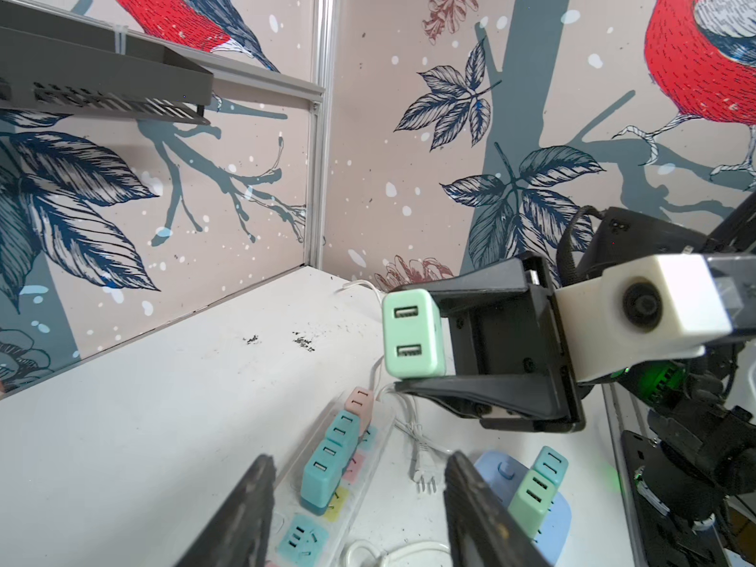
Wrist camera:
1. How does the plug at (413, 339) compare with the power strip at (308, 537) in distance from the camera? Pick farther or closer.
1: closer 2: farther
1
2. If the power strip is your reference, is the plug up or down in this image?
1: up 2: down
1
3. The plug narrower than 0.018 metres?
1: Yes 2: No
2
